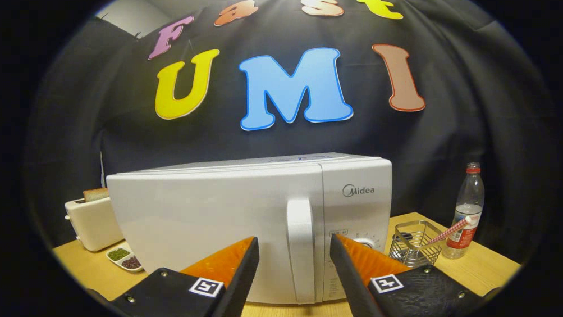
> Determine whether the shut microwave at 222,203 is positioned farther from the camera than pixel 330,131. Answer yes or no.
no
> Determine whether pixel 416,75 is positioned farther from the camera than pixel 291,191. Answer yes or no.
yes
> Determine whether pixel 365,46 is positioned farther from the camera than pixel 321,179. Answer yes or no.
yes
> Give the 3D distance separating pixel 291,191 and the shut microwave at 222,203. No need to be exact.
0.06 meters
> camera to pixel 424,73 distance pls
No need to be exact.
0.43 meters
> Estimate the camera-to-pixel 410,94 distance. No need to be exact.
0.44 meters
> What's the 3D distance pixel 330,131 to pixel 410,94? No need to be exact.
0.31 meters
